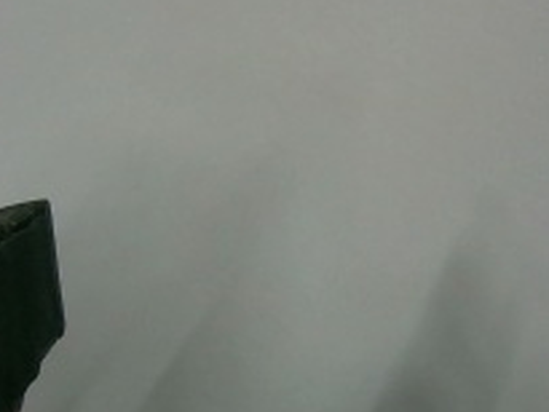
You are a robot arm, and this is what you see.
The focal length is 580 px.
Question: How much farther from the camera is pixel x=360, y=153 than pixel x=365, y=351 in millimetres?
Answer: Approximately 28 mm.

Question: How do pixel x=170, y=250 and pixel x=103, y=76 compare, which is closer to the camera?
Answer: Pixel x=170, y=250.

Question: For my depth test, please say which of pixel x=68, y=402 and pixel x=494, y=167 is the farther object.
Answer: Pixel x=494, y=167.

